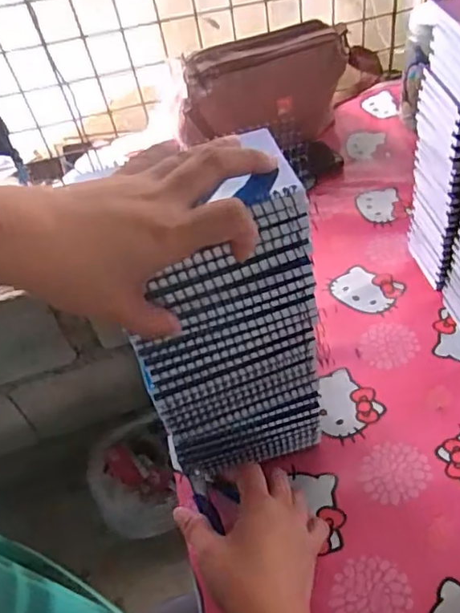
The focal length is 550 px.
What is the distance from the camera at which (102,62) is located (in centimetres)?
89.7

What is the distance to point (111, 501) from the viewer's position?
1.21 metres

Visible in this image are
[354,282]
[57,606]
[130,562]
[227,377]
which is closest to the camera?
[227,377]

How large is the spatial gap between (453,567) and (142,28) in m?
0.83

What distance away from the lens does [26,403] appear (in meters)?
1.21

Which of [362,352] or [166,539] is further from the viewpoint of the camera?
[166,539]

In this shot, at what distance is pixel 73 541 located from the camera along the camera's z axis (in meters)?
1.24

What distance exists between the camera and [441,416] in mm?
524

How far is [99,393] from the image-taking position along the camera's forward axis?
1.27 meters

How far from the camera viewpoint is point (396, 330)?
601 millimetres

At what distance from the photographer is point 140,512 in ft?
3.90

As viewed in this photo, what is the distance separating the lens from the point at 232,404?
449 mm

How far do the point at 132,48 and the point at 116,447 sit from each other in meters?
0.81

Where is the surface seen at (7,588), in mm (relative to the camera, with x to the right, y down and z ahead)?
(-285, 370, 733)

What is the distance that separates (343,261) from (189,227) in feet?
1.39

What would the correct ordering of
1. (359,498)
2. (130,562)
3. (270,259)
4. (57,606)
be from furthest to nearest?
(130,562) > (57,606) > (359,498) > (270,259)

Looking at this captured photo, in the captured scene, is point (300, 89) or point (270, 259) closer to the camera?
point (270, 259)

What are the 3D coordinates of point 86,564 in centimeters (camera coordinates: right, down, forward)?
(-30.9, 56.8, 121.1)

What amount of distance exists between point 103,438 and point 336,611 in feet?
3.13

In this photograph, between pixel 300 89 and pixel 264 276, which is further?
pixel 300 89

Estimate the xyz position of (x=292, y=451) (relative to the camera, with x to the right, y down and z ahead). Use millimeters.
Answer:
(61, 141, 518)

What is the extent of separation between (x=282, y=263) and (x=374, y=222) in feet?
1.34

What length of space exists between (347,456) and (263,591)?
19.0 centimetres
